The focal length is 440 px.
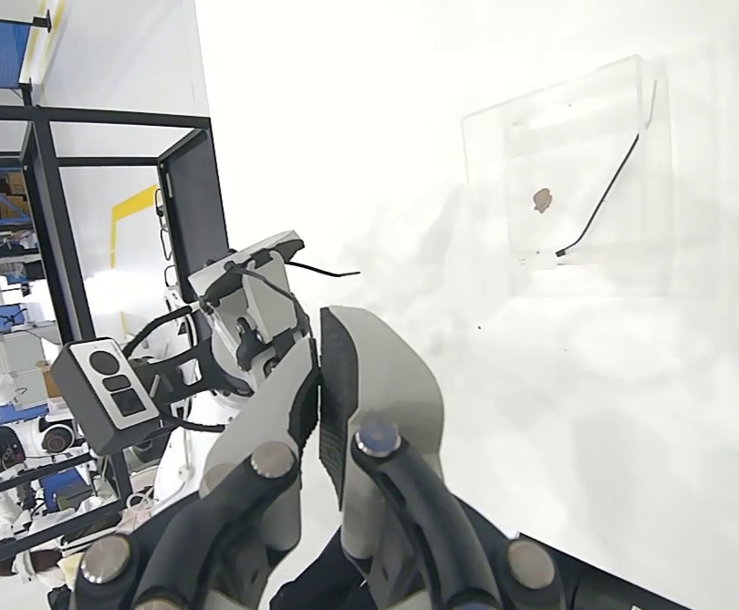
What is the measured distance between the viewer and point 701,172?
0.722 feet

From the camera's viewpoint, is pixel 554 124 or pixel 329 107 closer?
pixel 554 124

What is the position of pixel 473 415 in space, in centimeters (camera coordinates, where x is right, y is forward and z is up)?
(8.1, 35.5, -8.7)

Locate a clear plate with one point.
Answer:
(494,143)

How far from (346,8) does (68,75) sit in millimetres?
3334

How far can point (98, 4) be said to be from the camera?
2099mm

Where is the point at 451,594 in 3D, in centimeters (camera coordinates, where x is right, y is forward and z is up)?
(1.1, 6.2, -4.1)

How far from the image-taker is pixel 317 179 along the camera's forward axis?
43.3 centimetres

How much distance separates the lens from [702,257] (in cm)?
22.8

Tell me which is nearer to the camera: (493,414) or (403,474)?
(403,474)

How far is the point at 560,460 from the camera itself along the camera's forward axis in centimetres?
30.9

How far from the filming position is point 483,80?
0.290 metres

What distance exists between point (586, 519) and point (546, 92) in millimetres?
278

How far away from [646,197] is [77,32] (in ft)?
10.962

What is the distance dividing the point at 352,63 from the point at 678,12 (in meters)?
0.240

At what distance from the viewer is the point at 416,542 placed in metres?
0.071

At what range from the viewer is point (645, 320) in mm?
254

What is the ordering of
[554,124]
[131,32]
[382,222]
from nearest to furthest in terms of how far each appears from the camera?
[554,124] → [382,222] → [131,32]
